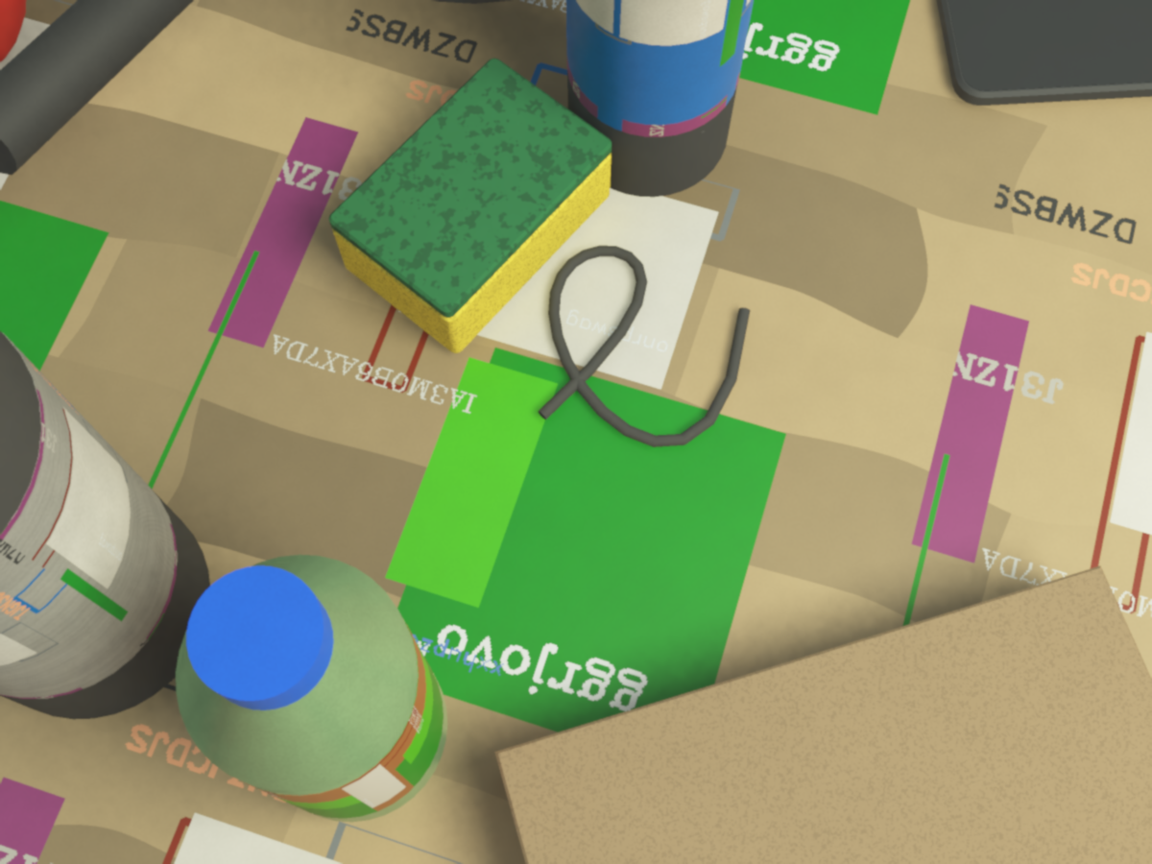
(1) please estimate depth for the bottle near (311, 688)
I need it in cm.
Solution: 30.5 cm
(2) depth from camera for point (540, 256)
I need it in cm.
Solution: 47.6 cm
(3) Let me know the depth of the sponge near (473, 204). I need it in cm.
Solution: 45.5 cm
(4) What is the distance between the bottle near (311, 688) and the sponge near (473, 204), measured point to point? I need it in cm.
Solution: 20.3 cm
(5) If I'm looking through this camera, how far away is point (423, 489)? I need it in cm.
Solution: 45.8 cm
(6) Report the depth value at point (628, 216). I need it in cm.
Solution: 49.4 cm
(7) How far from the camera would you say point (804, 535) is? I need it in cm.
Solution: 45.2 cm
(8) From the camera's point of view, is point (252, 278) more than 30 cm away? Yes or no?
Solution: Yes
